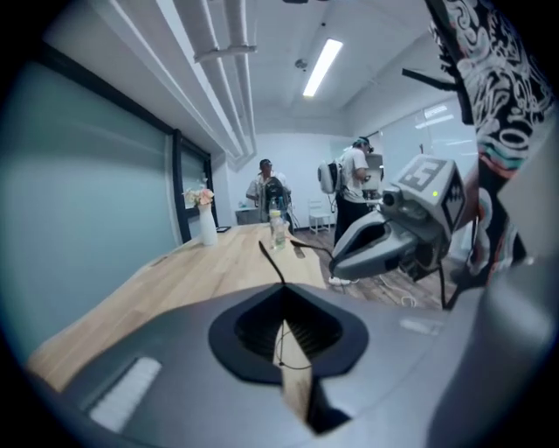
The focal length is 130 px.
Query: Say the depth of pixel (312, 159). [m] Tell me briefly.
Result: Roughly 2.29 m.
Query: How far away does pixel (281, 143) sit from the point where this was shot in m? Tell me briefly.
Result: Its depth is about 2.14 m.
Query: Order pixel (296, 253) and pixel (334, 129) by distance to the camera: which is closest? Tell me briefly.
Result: It's pixel (296, 253).
